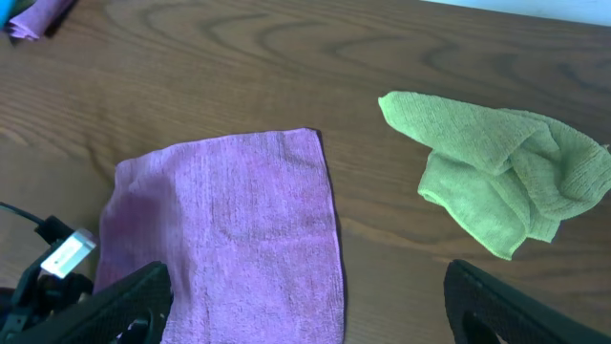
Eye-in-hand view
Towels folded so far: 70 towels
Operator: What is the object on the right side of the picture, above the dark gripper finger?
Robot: It is a crumpled green cloth.
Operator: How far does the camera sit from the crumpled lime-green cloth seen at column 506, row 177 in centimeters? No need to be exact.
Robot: 35 centimeters
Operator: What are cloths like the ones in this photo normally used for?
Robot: Wiping and drying surfaces
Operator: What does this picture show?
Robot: A purple cloth and a crumpled green cloth lie on a dark wood-grain surface, with dark gripper parts at the edges of the view.
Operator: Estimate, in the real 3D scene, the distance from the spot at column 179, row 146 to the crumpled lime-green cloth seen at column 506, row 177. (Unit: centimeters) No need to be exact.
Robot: 41 centimeters
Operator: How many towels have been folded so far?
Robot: 70 towels
